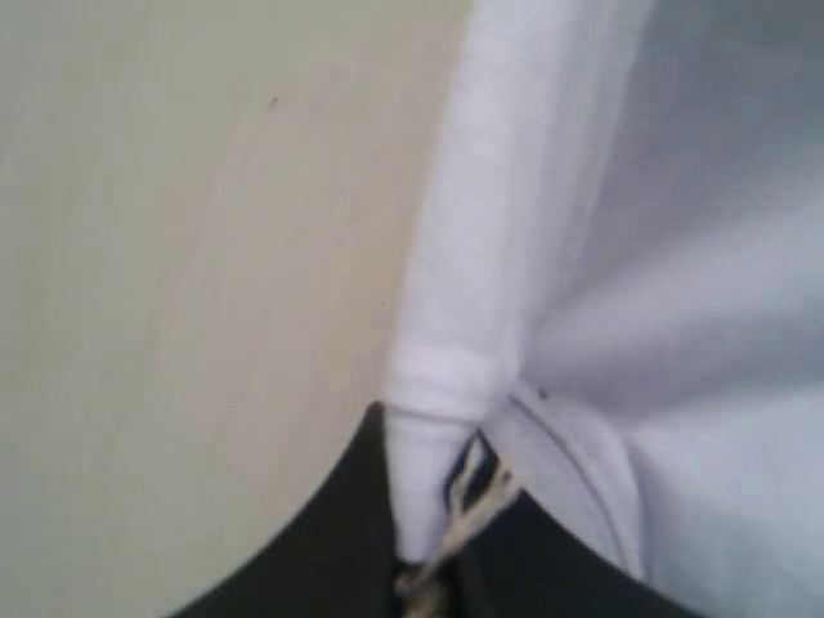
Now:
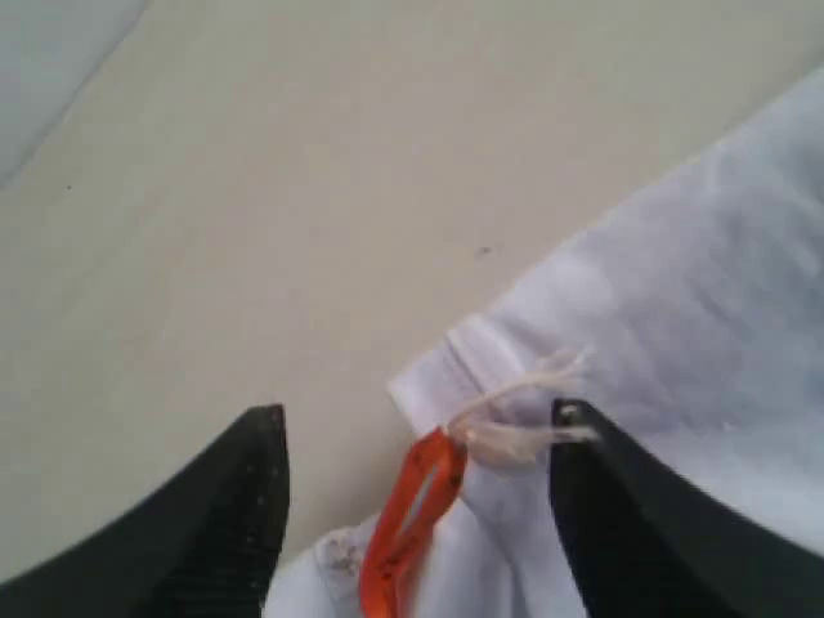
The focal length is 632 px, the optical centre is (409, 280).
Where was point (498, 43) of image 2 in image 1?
out of view
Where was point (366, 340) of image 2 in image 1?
[219, 208]
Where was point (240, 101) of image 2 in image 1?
[24, 27]
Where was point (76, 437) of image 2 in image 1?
[31, 386]
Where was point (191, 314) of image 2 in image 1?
[72, 246]
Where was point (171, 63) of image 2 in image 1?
out of view
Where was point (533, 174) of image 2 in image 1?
out of view
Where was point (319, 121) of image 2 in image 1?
[100, 18]
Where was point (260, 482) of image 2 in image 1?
on the gripper
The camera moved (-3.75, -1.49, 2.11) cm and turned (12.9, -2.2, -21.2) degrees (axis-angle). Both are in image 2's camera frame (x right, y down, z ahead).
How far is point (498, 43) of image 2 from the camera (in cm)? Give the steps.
Same point in image 1: out of view, so can't triangulate
Depth: about 20.6 cm
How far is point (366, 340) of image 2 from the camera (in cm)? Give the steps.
Same point in image 1: (219, 208)
Lens distortion: small
Corrected for the turn = (219, 208) rotated by (-12.9, 2.2, 21.2) degrees = (259, 289)
Disparity in x = 259 - 366 = -107 px
Pixels from centre = 259 - 409 = -150 px
Depth = (focal length * move right - pixels from centre * move ahead) / disparity = (632 * (-3.75) - (-150) * 2.11) / (-107) = (-2370 - (-316.5)) / (-107) = -2053.5 / (-107) = 19.2 cm
